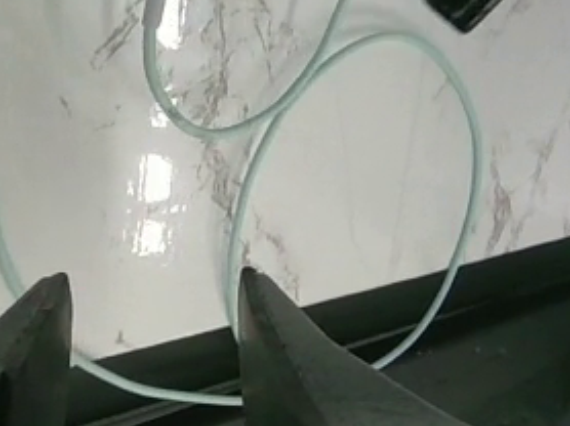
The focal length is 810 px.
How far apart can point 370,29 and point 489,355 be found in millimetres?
190

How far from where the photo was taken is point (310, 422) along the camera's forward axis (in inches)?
3.33

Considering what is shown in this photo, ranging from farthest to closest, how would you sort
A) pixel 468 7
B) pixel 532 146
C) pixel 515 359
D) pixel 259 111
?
pixel 515 359 → pixel 532 146 → pixel 259 111 → pixel 468 7

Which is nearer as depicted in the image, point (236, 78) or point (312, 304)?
point (236, 78)

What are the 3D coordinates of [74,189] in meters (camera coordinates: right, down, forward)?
(-0.058, -0.006, 0.217)

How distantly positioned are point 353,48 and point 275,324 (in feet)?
0.572

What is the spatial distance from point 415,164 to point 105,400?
0.488ft

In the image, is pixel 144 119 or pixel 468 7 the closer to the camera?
pixel 468 7

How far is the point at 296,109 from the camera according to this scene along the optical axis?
0.267m

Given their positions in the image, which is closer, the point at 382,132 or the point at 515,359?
the point at 382,132

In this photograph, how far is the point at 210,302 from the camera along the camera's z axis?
0.877 ft

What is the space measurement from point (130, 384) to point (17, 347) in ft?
0.486

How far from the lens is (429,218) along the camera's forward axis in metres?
0.338

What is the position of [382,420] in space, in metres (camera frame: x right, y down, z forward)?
(0.010, 0.021, 0.085)

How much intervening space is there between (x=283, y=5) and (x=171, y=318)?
0.105 meters

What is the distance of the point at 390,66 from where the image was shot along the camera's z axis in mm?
294

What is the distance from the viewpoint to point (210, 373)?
0.281 metres

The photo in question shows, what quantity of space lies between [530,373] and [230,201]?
0.789 feet

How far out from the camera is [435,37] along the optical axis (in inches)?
12.06

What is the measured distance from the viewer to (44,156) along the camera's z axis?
20.8 centimetres

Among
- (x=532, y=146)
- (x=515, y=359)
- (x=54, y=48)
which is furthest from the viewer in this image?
(x=515, y=359)

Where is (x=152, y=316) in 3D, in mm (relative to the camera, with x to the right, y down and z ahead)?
(-42, 33, 252)

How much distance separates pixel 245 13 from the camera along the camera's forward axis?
0.788 feet
